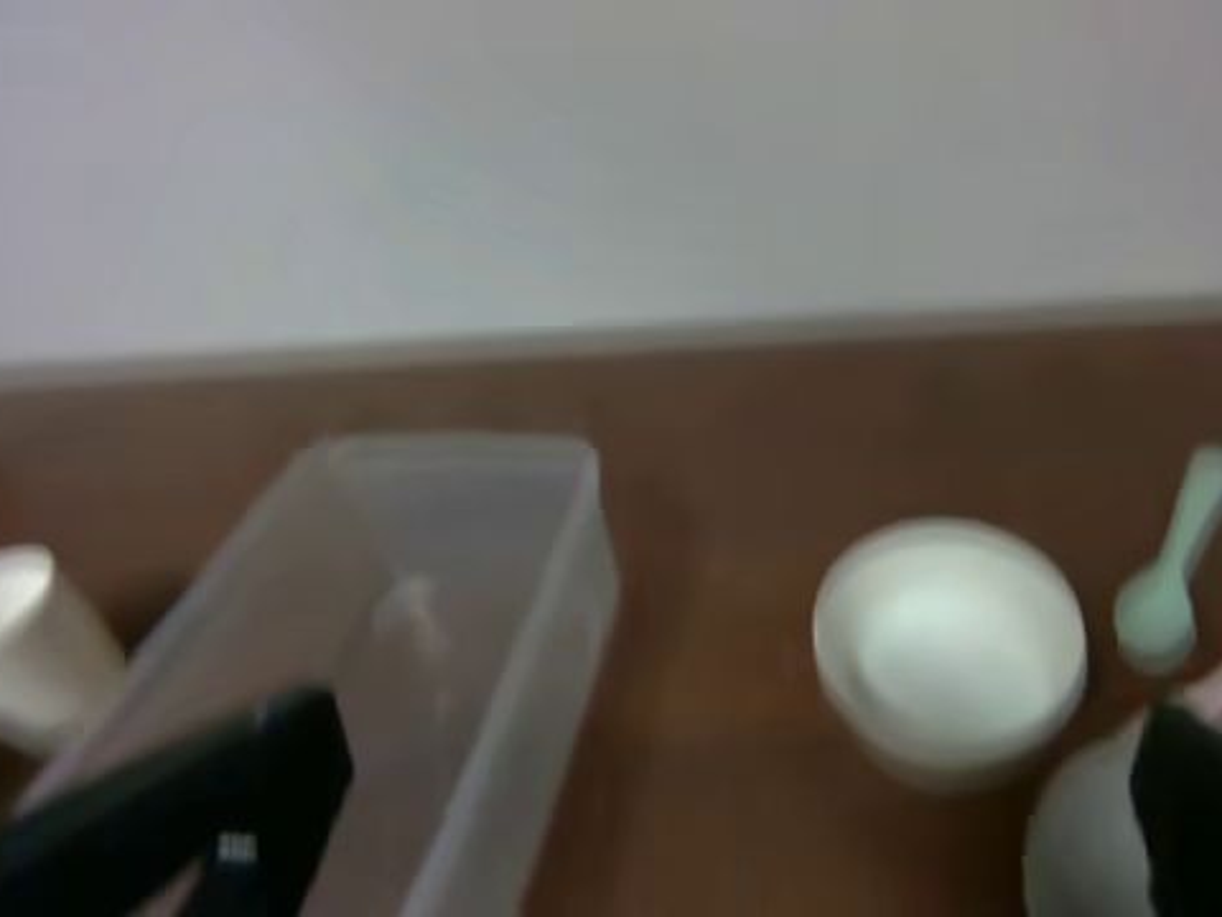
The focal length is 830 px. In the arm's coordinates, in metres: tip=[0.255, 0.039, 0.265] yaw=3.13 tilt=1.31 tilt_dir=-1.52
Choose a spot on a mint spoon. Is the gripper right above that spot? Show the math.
Mint spoon: at (1157, 632)
Spot straight below the gripper: below the picture
Offset right in the picture ≈ 0.150 m
Offset up in the picture ≈ 0.198 m
Picture right, in the arm's axes = (cos(yaw), sin(yaw)) = (cos(3.13), sin(3.13)) = (-1.000, 0.012)
Picture up, in the arm's axes = (-sin(yaw), cos(yaw)) = (-0.012, -1.000)
Move = offset right × picture right + offset up × picture up = 0.150 × (-1.000, 0.012) + 0.198 × (-0.012, -1.000) = (-0.152, -0.196) m
Goal = tip + move = (0.255, 0.039) + (-0.152, -0.196) = (0.103, -0.157) m
Distance to move = √((-0.152)² + (-0.196)²) = 0.248 m
Lined up (within 0.02 m)? 0.248 ≥ 0.02, so no
